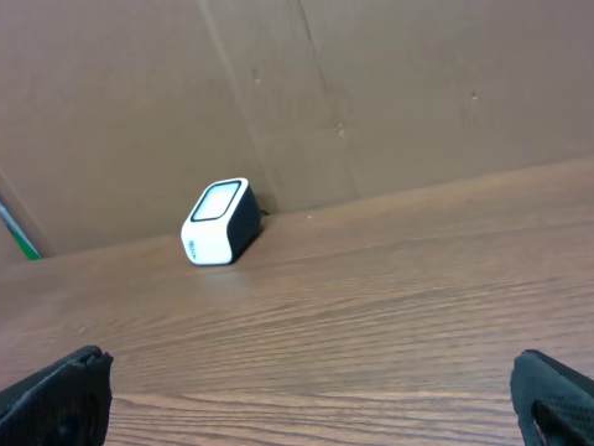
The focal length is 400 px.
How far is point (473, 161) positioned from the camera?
569 millimetres

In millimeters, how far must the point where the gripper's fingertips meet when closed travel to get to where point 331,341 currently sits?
293

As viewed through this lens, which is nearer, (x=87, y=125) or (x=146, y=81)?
(x=146, y=81)

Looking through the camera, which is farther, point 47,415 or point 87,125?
point 87,125

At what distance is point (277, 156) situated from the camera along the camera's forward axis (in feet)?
2.185

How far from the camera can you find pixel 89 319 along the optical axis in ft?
1.960

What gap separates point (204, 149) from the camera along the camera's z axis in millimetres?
707

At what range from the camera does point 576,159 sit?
52.3 cm

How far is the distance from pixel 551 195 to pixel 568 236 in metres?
0.096

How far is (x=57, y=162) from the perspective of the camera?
86.7cm

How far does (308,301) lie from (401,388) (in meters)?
0.164

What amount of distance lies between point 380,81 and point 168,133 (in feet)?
1.247

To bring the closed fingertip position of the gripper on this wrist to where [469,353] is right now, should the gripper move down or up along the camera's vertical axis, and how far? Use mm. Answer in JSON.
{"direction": "down", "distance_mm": 68}

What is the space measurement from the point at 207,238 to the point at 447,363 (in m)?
0.384

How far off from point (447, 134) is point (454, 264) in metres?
0.232

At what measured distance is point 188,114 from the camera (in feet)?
2.243

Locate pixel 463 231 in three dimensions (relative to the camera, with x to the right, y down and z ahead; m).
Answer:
(0.197, 0.009, 0.464)

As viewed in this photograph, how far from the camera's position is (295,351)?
382mm

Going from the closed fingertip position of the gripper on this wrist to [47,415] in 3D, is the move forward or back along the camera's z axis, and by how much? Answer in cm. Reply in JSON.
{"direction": "back", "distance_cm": 1.8}

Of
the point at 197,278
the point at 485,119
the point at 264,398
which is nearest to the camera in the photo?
the point at 264,398

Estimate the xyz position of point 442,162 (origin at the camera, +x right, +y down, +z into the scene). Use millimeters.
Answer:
(216, -89, 584)

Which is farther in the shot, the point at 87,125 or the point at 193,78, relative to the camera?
the point at 87,125

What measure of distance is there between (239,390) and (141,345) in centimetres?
18.2

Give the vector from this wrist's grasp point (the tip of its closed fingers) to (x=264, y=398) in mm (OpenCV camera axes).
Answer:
(-33, 115, 249)

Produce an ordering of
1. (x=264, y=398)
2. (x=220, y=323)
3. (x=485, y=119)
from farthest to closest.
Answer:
(x=485, y=119) > (x=220, y=323) > (x=264, y=398)

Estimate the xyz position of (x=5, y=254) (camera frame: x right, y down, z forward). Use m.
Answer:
(-0.740, 0.080, 1.060)

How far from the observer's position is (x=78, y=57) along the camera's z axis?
2.316 ft
